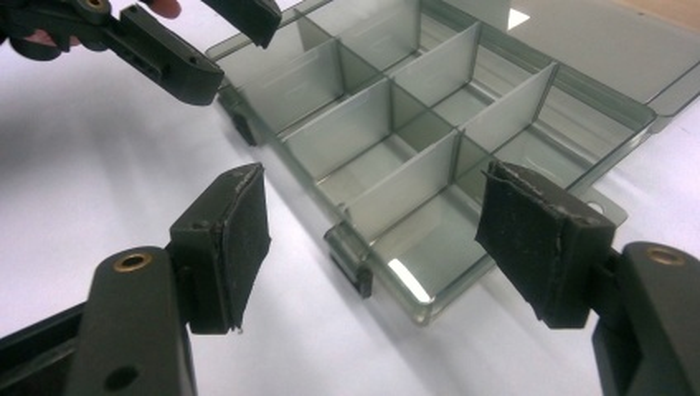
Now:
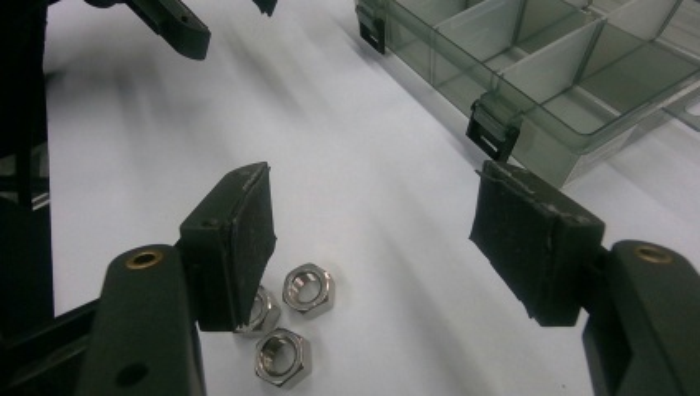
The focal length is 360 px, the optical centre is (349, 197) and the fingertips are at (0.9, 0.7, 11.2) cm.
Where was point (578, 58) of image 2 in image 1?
[447, 164]
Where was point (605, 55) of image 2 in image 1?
[469, 158]
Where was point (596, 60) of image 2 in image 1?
[464, 164]
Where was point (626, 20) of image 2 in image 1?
[486, 126]
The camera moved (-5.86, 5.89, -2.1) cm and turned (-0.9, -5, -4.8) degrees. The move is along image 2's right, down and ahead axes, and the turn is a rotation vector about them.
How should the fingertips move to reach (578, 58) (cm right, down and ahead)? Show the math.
In image 1: (447, 164)
Lens distortion: small
Without the rotation = (447, 164) rotated by (0.9, 5, 4.8) degrees = (485, 167)
Parallax in y = 167 - 58 = 109 px
Pixels from centre = 167 - 197 = -30 px
Depth = (focal length * move down - pixels from centre * move ahead) / parallax = (360 * 5.89 - (-30) * (-2.1)) / 109 = (2120.4 - 63) / 109 = 2057.4 / 109 = 18.9 cm
Right of the camera ≈ 12.2 cm
Down from the camera ≈ -7.4 cm
From the fingertips = (right, down, depth) - fingertips = (12.2, -7.4, 18.9) - (0.9, 0.7, 11.2) = (11.3, -8.1, 7.7) cm
Between the fingers? no
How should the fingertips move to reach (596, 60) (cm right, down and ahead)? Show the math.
In image 1: (464, 164)
Lens distortion: small
Without the rotation = (464, 164) rotated by (0.9, 5, 4.8) degrees = (503, 169)
Parallax in y = 169 - 60 = 109 px
Pixels from centre = 169 - 197 = -28 px
Depth = (focal length * move down - pixels from centre * move ahead) / parallax = (360 * 5.89 - (-28) * (-2.1)) / 109 = (2120.4 - 58.8) / 109 = 2061.6 / 109 = 18.9 cm
Right of the camera ≈ 13.1 cm
Down from the camera ≈ -7.3 cm
From the fingertips = (right, down, depth) - fingertips = (13.1, -7.3, 18.9) - (0.9, 0.7, 11.2) = (12.2, -8.0, 7.7) cm
Between the fingers? no
